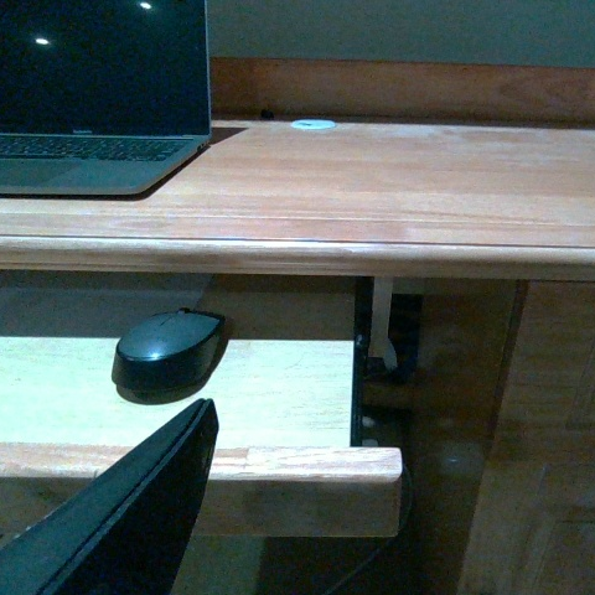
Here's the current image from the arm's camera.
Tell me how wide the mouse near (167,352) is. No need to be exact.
Close to 6 centimetres.
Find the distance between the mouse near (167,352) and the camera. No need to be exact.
Estimated at 31 centimetres.
